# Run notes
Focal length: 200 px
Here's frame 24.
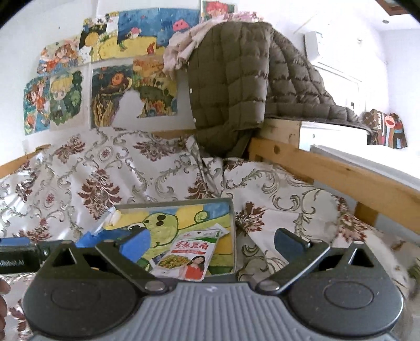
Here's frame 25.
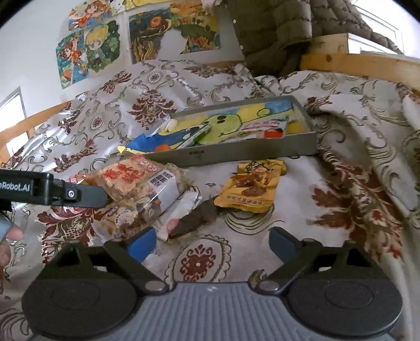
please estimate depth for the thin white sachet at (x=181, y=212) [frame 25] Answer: 22 centimetres.
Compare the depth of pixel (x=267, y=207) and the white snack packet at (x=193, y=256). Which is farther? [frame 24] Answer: Pixel (x=267, y=207).
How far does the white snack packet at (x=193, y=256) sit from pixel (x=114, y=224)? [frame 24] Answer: 29 centimetres.
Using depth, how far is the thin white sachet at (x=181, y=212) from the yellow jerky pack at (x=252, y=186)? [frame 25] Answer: 9 centimetres.
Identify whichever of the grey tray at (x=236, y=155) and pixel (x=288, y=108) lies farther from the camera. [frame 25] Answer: Pixel (x=288, y=108).
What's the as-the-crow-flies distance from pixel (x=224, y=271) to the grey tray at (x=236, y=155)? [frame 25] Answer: 18 centimetres.
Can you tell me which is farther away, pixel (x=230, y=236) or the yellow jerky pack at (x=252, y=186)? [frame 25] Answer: The yellow jerky pack at (x=252, y=186).
